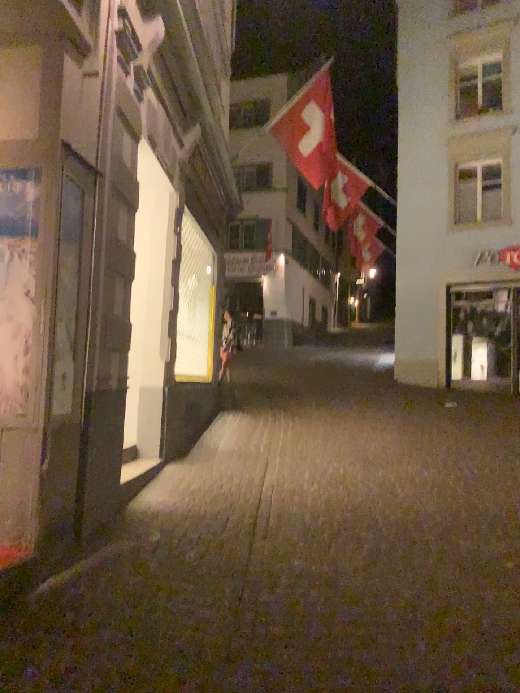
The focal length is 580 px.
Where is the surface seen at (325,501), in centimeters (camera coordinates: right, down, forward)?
(57, 138, 494)

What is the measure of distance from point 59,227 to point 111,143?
0.93m

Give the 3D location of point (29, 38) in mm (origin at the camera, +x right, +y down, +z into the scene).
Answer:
(-1321, -1737, 3330)

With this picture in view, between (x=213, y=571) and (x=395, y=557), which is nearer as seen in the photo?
(x=213, y=571)

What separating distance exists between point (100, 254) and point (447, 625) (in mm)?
3009

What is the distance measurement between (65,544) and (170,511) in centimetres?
111

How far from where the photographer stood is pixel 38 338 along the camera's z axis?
332cm

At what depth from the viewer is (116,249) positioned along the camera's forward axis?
4.08 m

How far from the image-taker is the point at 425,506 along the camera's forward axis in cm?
485

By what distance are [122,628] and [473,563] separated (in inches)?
90.0

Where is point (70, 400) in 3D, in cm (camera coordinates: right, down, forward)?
(-115, 38, 354)

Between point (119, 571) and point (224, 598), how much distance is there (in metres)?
0.67

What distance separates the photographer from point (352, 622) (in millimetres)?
2947

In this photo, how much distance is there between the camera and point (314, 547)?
3.96 metres

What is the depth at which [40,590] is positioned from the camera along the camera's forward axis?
10.0 feet

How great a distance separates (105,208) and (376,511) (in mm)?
3146

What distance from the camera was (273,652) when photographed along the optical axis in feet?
8.74

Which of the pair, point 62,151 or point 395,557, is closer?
point 62,151

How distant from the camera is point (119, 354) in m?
4.20

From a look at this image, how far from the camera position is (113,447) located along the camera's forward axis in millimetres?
4227
